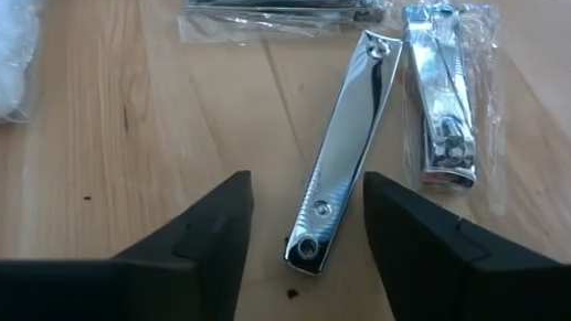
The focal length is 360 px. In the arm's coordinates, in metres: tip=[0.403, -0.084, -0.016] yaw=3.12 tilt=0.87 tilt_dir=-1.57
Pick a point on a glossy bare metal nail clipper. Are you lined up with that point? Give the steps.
Glossy bare metal nail clipper: pixel (344, 160)
Where the gripper would land, going straight down: (312, 188)
Offset right in the image ≈ 0.009 m
Offset up in the image ≈ 0.006 m
Image right, in the arm's axes = (cos(yaw), sin(yaw)) = (cos(3.12), sin(3.12)) = (-1.000, 0.022)
Image up, in the arm's axes = (-sin(yaw), cos(yaw)) = (-0.022, -1.000)
Move = offset right × image right + offset up × image up = 0.009 × (-1.000, 0.022) + 0.006 × (-0.022, -1.000) = (-0.009, -0.006) m
New position = tip + move = (0.403, -0.084) + (-0.009, -0.006) = (0.394, -0.090) m
Length of the move = √((-0.009)² + (-0.006)²) = 0.011 m
Lined up (within 0.02 m)? 0.011 < 0.02, so yes
